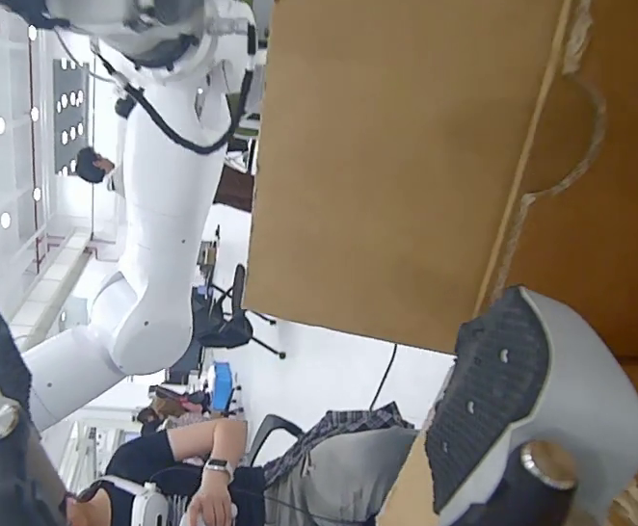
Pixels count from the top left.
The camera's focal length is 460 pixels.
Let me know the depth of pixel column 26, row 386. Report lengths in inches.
3.6 in

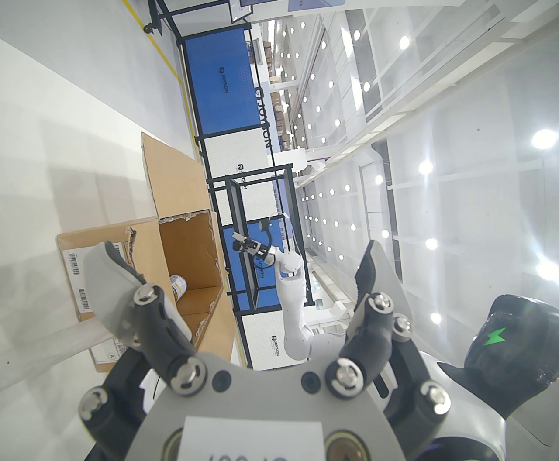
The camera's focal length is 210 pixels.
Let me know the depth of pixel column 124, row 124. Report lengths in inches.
19.8 in

